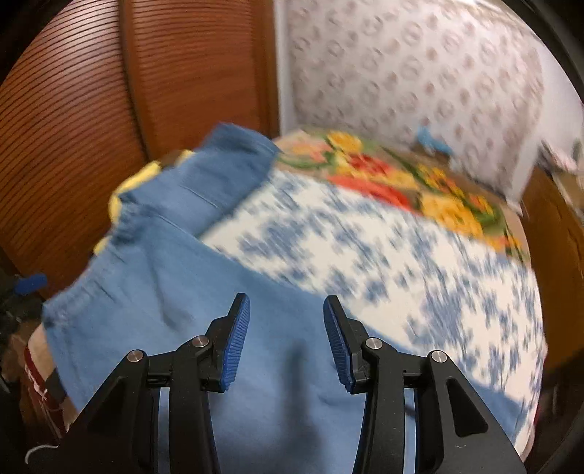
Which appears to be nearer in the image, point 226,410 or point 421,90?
point 226,410

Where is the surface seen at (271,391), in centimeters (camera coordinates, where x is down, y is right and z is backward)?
(11.2, -1.1, -14.3)

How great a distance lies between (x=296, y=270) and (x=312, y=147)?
980 mm

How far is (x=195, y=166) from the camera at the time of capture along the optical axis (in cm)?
33.9

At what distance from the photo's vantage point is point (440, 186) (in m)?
0.87

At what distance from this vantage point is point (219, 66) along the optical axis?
28.56 inches

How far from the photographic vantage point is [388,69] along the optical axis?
123.4 cm

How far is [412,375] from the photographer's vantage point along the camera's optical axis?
0.06m

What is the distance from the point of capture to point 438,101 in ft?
3.88

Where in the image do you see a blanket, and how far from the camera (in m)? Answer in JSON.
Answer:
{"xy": [402, 182], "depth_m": 0.880}

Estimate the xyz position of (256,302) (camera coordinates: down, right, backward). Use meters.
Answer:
(0.050, -0.025, -0.181)

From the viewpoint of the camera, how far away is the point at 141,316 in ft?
0.59

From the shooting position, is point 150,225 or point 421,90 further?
point 421,90

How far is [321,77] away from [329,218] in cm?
190.8

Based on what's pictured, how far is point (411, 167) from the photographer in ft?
3.22

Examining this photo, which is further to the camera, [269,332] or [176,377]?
[269,332]

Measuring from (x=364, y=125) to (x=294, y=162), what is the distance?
1199mm

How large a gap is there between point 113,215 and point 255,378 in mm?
540
